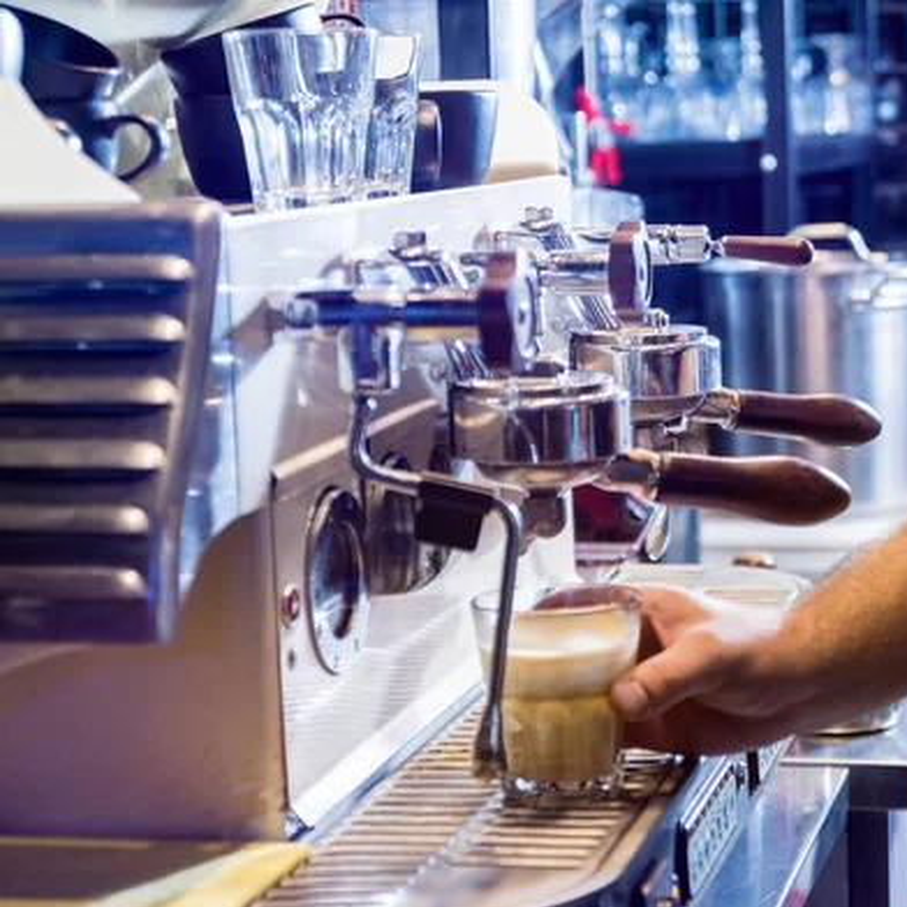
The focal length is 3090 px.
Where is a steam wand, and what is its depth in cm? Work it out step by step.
Position in the image: (436, 491)
Edge pixels: (403, 297), (505, 764)
Size in the image = sqrt((505 - 403)^2 + (764 - 297)^2) = 478 px
Physical size ≈ 23.9 cm
Depth = focal length * physical size / size in the image = 3090 * 23.9 / 478 = 154.5 cm
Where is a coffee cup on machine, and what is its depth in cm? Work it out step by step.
Position in the image: (107, 133)
Edge pixels: (38, 105), (163, 156)
Size in the image = sqrt((163 - 38)^2 + (156 - 105)^2) = 135 px
Physical size ≈ 7.1 cm
Depth = focal length * physical size / size in the image = 3090 * 7.1 / 135 = 162.5 cm
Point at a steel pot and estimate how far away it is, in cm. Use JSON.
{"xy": [841, 352], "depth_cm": 300.0}
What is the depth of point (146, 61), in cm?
198.4
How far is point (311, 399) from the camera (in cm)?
160.1
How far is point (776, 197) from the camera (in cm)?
366.7
